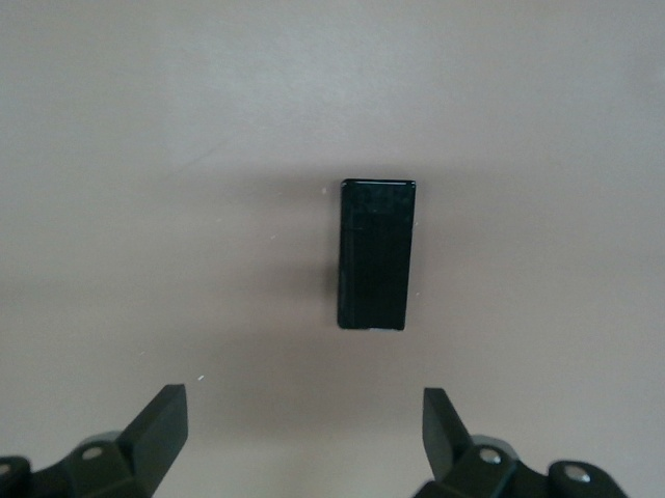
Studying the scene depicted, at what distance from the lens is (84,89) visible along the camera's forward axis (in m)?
0.35

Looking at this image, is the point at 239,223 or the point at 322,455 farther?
the point at 322,455

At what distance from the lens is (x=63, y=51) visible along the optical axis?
1.130 ft

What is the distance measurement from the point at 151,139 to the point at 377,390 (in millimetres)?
351

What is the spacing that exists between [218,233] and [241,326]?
102 millimetres

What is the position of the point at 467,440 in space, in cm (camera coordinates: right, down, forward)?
(3.8, 5.5, 11.6)

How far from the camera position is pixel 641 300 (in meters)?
0.43

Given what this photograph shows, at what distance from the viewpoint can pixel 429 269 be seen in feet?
1.36

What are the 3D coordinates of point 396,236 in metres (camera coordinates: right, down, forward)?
(0.059, -0.014, 0.392)

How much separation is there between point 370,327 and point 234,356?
0.15 meters

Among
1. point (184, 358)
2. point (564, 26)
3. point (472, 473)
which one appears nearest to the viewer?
point (472, 473)

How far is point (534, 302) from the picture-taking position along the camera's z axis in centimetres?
42.9

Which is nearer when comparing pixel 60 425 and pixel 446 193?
pixel 446 193

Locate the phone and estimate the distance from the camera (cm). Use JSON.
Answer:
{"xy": [374, 254], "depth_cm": 39.8}

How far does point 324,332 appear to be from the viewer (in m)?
0.43

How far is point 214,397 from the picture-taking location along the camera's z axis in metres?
0.45

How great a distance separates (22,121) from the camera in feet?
1.18

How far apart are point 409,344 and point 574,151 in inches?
9.99
